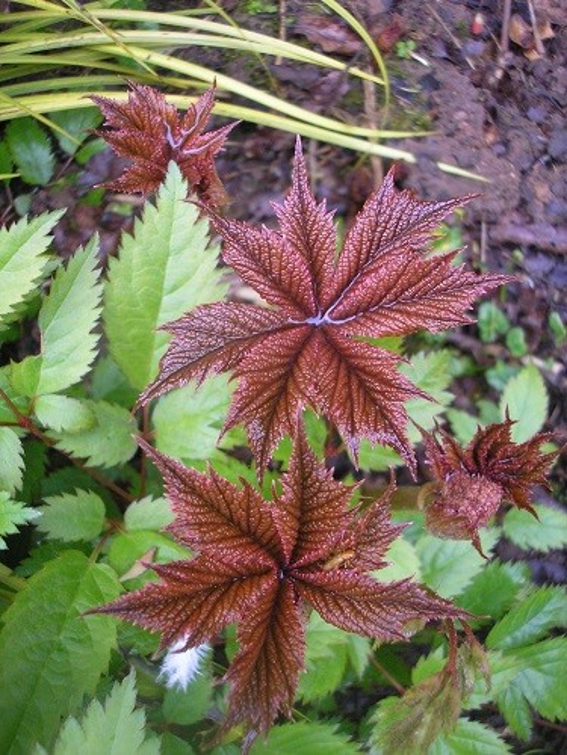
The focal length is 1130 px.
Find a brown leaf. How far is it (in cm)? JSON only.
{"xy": [271, 577], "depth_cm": 42.0}
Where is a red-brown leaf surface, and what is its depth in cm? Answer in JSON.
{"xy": [325, 316], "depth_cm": 45.1}
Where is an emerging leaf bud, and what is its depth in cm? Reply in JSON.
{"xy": [164, 142], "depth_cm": 48.3}
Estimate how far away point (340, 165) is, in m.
0.676
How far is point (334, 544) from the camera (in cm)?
41.4
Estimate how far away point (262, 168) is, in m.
0.675
